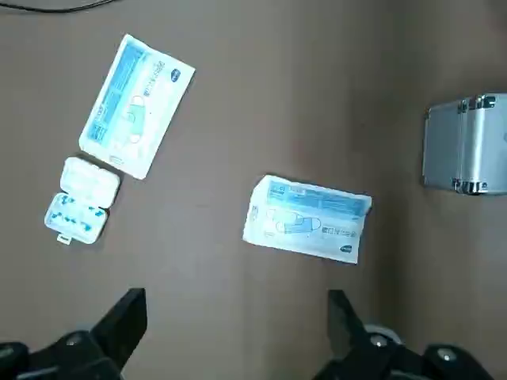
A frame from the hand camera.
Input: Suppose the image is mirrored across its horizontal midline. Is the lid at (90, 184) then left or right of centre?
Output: left
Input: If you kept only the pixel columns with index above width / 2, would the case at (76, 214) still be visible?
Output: no
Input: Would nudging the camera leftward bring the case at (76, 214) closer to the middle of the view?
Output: yes
